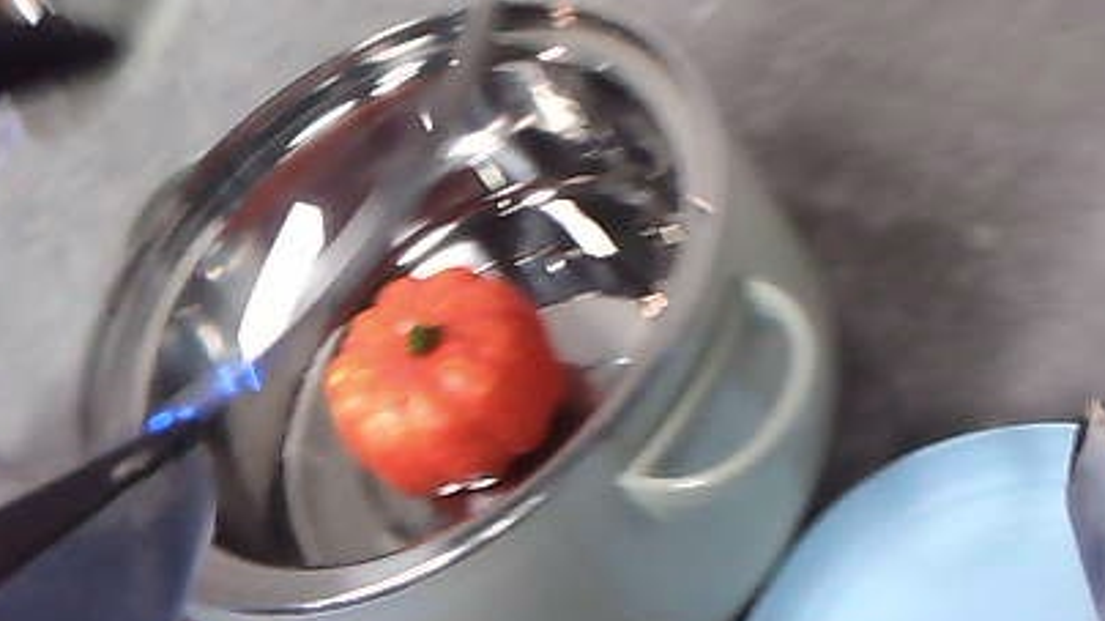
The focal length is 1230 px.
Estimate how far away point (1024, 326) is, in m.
0.45
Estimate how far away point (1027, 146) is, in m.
0.50
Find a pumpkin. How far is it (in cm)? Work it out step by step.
Location: (447, 376)
Opposite edges: (362, 466), (528, 300)
Size in the image = √((528 − 362)² + (466 − 300)²) = 235 px
Physical size ≈ 7.8 cm
Depth = focal length × physical size / size in the image = 1230 × 7.8 / 235 = 40.8 cm
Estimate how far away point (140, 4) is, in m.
0.35
